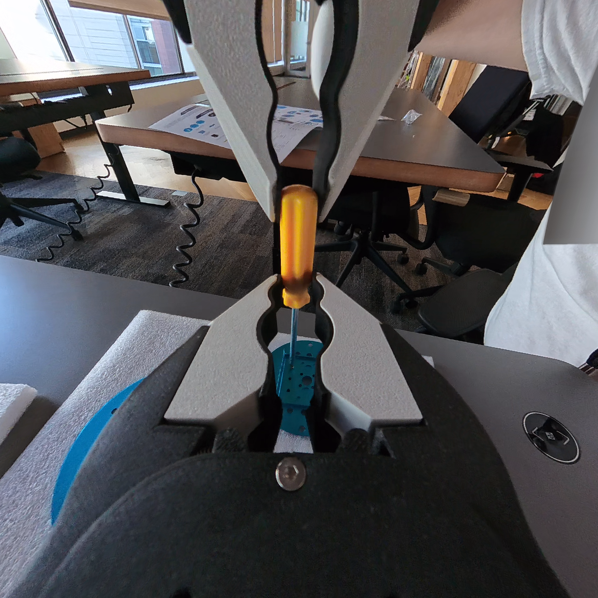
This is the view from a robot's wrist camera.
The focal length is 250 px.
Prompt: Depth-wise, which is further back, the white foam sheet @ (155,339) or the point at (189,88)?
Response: point at (189,88)

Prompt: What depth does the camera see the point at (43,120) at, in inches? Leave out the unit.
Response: 39.4

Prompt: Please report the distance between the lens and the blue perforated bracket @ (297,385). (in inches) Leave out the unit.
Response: 7.8

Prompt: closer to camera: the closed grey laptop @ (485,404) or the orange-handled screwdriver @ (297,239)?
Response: orange-handled screwdriver

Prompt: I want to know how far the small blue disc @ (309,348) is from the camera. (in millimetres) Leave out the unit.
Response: 225

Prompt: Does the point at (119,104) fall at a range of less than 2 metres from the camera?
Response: yes

